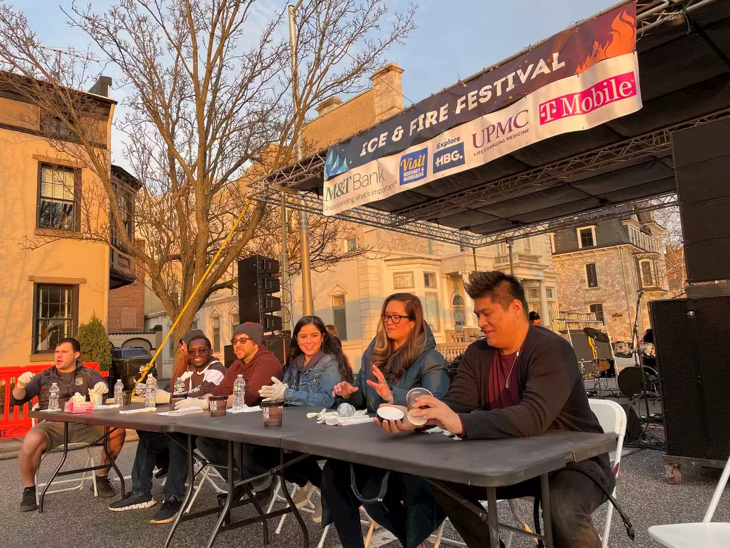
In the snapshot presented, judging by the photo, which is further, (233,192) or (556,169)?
(233,192)

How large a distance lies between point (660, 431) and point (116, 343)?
1332 inches

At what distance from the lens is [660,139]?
7.70 meters

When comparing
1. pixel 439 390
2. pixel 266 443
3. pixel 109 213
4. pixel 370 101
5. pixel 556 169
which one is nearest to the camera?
pixel 266 443

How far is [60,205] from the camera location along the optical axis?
13906 millimetres

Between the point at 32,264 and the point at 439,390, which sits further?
the point at 32,264

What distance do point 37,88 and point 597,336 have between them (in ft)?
45.9

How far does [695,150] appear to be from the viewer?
446 cm

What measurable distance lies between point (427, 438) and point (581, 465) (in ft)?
2.16

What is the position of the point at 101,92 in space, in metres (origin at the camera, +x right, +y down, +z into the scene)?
(-9.53, -6.55, 18.11)

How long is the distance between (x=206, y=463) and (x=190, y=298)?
7.29 meters

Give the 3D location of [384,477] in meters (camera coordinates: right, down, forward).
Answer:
(0.10, 1.02, 2.52)

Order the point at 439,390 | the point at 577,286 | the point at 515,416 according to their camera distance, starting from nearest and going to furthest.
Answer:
the point at 515,416
the point at 439,390
the point at 577,286

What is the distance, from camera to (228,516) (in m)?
3.78

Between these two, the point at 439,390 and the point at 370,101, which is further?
the point at 370,101

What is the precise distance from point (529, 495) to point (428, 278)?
82.0 ft

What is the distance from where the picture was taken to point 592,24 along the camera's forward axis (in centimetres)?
527

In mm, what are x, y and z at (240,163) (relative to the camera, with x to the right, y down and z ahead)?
(-2843, -2517, 11414)

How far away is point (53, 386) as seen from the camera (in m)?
4.93

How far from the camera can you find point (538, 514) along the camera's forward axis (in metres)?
2.49

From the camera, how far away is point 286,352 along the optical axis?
29.1 feet

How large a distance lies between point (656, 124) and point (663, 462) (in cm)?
500

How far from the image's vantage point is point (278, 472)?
324 cm
